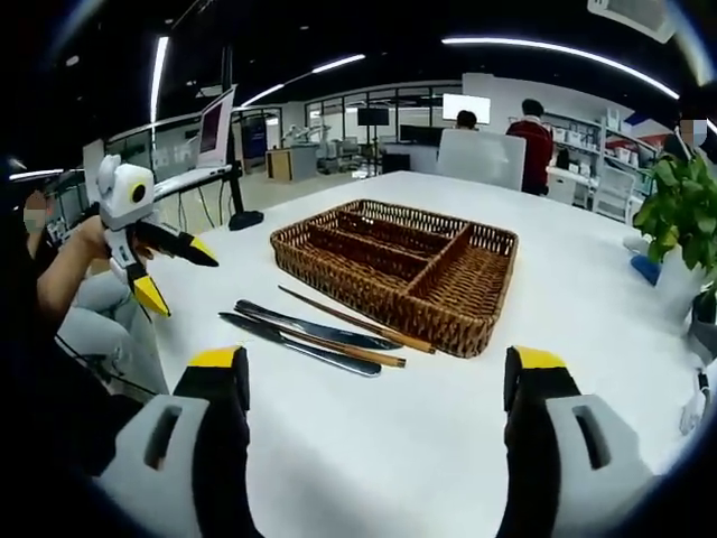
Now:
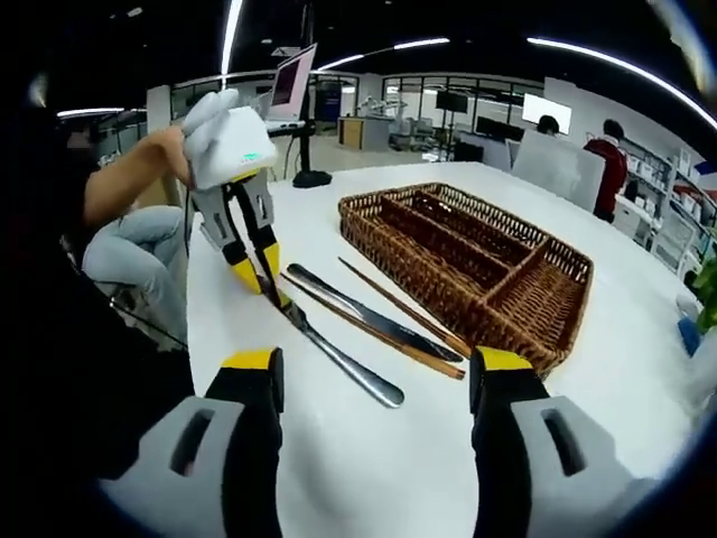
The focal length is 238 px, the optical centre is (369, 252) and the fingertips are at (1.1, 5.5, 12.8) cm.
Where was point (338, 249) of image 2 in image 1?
[277, 279]
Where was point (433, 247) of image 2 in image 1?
[360, 259]
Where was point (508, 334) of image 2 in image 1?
[433, 315]
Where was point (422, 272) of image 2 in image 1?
[350, 282]
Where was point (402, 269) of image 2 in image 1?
[333, 283]
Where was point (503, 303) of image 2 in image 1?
[432, 291]
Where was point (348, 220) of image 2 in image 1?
[281, 251]
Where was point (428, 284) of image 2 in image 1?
[357, 290]
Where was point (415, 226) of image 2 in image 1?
[341, 244]
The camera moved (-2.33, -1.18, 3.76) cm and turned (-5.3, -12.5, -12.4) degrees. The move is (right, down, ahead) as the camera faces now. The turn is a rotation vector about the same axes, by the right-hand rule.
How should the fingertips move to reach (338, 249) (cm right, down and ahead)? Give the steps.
Match in image 1: (277, 279)
Lens distortion: small
Corrected for the turn = (277, 279) rotated by (5.3, 12.5, 12.4) degrees = (332, 242)
Disparity in y = 242 − 249 = -7 px, too small to triangulate
Depth ≈ 34.2 cm
Right of the camera = (x − centre x) × depth / focal length = (338 − 369) × 34.2 / 238 = -4.5 cm
Down from the camera = (y − centre y) × depth / focal length = (249 − 252) × 34.2 / 238 = -0.4 cm
Offset = (right, down, depth) − fingertips = (-4.5, -0.4, 34.2) − (1.1, 5.5, 12.8) = (-5.6, -5.9, 21.4) cm
Is that point where the fingertips would close? no
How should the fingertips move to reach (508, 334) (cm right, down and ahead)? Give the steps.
Match in image 1: (433, 315)
Lens distortion: too large to triangulate
Depth ≈ 16.8 cm
Right of the camera ≈ 11.7 cm
Down from the camera ≈ 7.0 cm
Offset = (right, down, depth) − fingertips = (11.7, 7.0, 16.8) − (1.1, 5.5, 12.8) = (10.6, 1.5, 4.0) cm
Is that point where the fingertips would close? no
